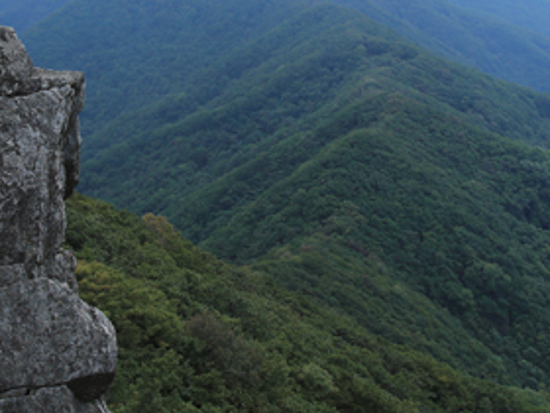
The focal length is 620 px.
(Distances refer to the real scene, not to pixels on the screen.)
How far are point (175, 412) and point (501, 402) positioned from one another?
2839 cm

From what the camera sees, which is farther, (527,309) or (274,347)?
(527,309)

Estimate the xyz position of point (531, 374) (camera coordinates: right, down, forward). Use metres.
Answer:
(26.60, 17.50, 64.95)

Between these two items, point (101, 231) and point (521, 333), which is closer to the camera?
point (101, 231)

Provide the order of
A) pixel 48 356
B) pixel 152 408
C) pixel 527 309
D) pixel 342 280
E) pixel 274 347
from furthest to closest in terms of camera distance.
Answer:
pixel 527 309, pixel 342 280, pixel 274 347, pixel 152 408, pixel 48 356

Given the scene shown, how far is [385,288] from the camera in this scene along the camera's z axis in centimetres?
6300

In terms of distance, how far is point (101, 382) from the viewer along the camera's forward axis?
28.2 feet

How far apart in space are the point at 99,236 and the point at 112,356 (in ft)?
70.4

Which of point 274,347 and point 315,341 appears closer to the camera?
point 274,347

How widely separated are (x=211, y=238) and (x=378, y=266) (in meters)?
22.9

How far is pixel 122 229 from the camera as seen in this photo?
33850 millimetres

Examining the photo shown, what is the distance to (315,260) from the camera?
61.5 metres

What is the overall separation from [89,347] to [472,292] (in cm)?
6893

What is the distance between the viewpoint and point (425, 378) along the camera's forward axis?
129 ft

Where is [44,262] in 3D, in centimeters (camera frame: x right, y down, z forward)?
(-333, 81, 886)

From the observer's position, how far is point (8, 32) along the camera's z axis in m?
9.78

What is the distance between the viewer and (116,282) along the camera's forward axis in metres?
23.2

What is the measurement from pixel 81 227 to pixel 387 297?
39.6 meters

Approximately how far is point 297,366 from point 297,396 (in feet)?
11.8

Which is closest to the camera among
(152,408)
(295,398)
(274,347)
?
(152,408)

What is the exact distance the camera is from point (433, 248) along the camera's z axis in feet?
248

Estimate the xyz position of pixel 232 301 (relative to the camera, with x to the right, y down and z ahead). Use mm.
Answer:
(-2168, 4876, 31495)

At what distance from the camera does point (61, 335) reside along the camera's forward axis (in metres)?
8.21
